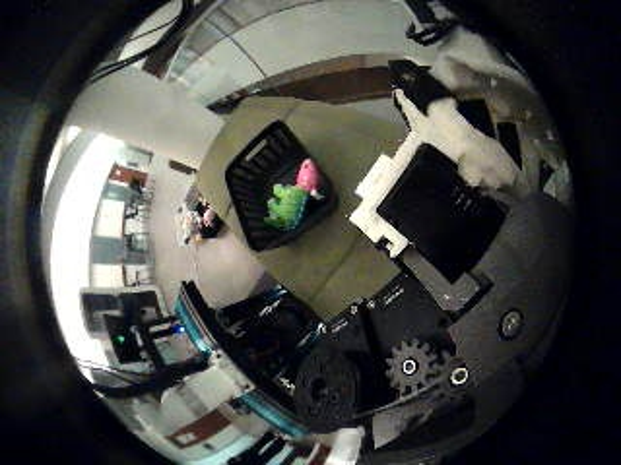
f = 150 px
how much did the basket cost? i can't tell the price of the basket from a photo.
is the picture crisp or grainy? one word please grainy
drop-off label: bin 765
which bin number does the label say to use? bin 765
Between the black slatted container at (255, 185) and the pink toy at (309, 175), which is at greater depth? The black slatted container
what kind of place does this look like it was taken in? it looks like an indoor room, maybe a lab or workshop.
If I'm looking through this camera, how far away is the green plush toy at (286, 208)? Approximately 44.0cm
